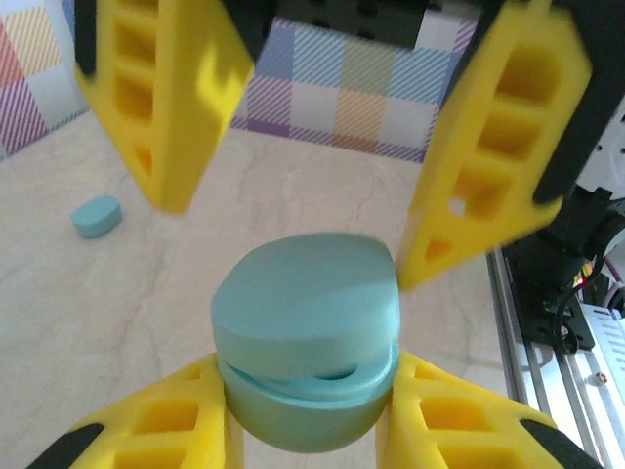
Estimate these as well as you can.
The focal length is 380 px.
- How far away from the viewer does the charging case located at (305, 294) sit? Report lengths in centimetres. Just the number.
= 8
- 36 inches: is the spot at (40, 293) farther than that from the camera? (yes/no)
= No
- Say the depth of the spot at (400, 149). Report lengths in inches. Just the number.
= 29
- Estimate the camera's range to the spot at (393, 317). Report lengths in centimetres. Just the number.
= 7
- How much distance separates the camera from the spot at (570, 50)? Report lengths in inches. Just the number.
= 3
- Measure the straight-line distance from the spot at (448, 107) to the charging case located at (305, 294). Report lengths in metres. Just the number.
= 0.05
